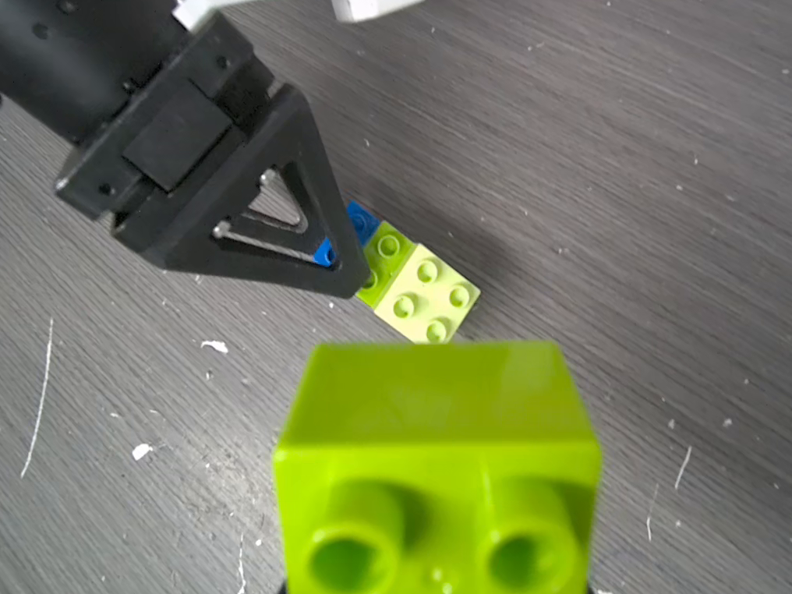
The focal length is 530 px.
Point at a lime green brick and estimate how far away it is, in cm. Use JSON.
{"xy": [438, 454], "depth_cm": 5.7}
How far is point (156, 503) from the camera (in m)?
0.26
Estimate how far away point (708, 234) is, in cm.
23.2
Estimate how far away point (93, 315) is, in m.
0.30
